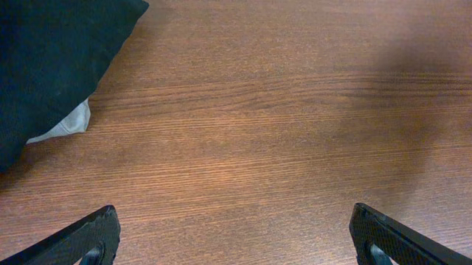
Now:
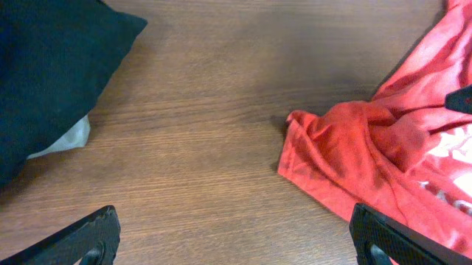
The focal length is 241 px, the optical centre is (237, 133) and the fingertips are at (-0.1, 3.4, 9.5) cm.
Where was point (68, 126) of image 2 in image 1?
[67, 111]
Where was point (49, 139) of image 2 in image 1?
[48, 123]
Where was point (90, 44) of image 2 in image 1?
[90, 25]
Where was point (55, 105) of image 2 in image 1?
[54, 88]
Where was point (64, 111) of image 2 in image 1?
[63, 94]
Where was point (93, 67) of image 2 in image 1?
[93, 49]
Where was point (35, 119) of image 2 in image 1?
[32, 102]
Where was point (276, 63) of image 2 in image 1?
[281, 49]
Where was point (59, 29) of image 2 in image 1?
[58, 7]
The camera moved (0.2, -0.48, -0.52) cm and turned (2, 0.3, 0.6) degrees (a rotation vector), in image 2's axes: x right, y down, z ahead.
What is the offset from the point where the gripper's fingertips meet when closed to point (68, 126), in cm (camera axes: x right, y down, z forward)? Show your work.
In image 1: (67, 111)
Lens distortion: small
Corrected for the turn = (67, 111) rotated by (-2, -0.3, -0.6) degrees = (65, 121)
Disparity in y = 121 − 126 = -5 px, too small to triangulate
Depth by eye ≈ 20.0 cm
Right of the camera ≈ -14.3 cm
Down from the camera ≈ -0.5 cm
From the fingertips = (right, down, depth) − fingertips = (-14.3, -0.5, 20.0) − (-0.1, 3.4, 9.5) = (-14.2, -3.9, 10.5) cm
Would the fingertips close on that exact spot? no
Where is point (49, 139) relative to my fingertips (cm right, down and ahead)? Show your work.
In image 1: (48, 123)
Lens distortion: small
Corrected for the turn = (48, 123) rotated by (-2, -0.3, -0.6) degrees = (46, 133)
Disparity in y = 133 − 139 = -6 px, too small to triangulate
Depth by eye ≈ 19.1 cm
Right of the camera ≈ -15.1 cm
Down from the camera ≈ 0.5 cm
From the fingertips = (right, down, depth) − fingertips = (-15.1, 0.5, 19.1) − (-0.1, 3.4, 9.5) = (-15.0, -2.9, 9.6) cm
Would the fingertips close on that exact spot? no
